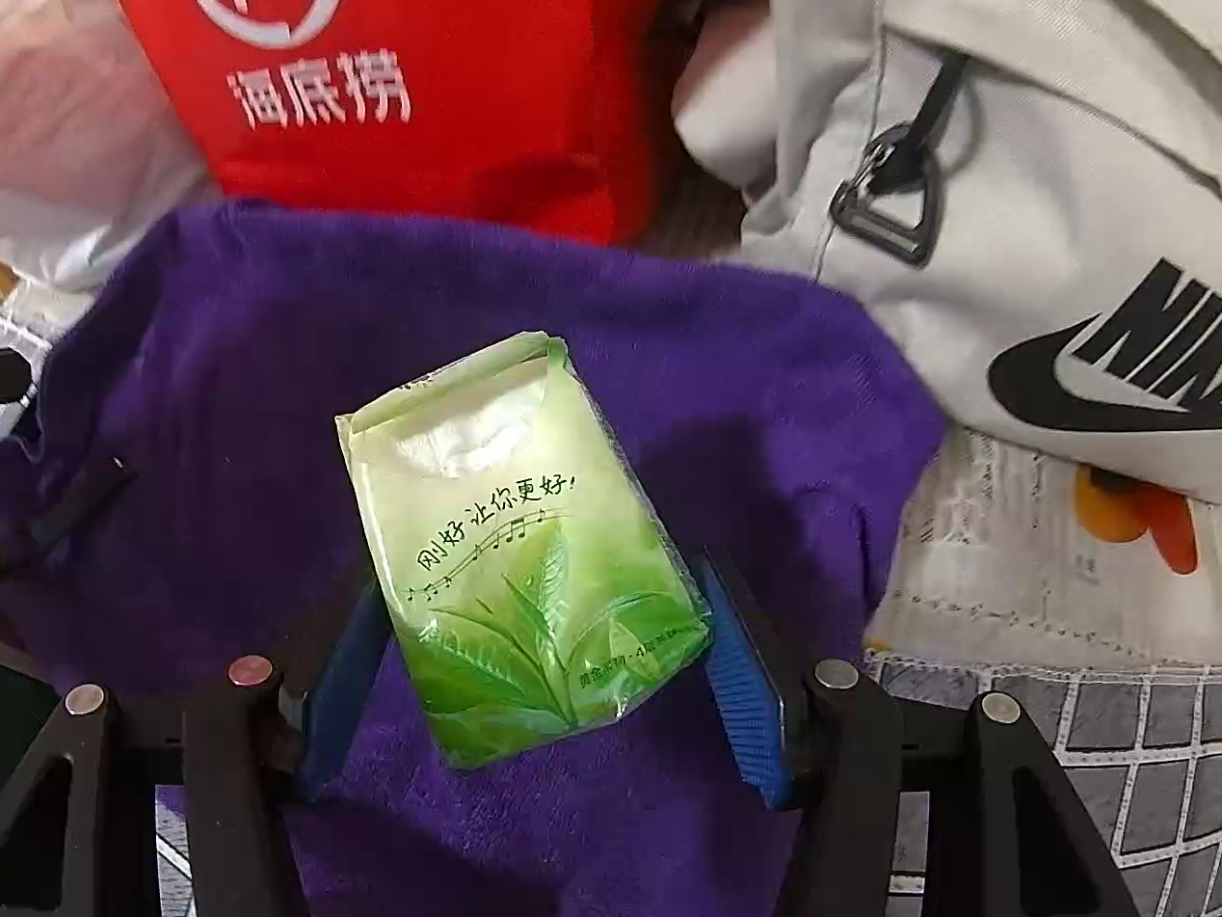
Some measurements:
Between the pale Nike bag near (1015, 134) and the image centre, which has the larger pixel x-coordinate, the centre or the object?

The object

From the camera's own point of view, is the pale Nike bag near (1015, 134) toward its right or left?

Right

